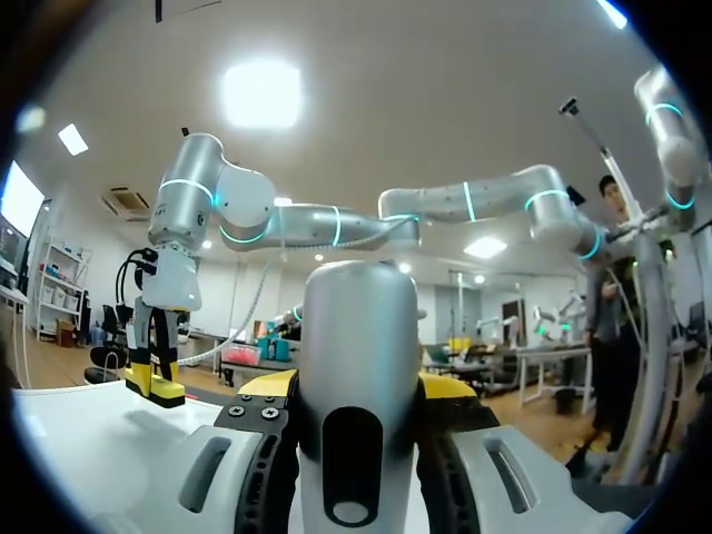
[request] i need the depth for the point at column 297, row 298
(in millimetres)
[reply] 4723 mm
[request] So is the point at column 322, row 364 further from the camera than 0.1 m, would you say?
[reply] no
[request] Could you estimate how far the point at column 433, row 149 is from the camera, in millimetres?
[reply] 2009 mm
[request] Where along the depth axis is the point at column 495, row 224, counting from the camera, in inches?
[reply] 121.8 in
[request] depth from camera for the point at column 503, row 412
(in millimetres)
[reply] 2112 mm
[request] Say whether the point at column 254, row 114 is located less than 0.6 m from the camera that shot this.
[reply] no
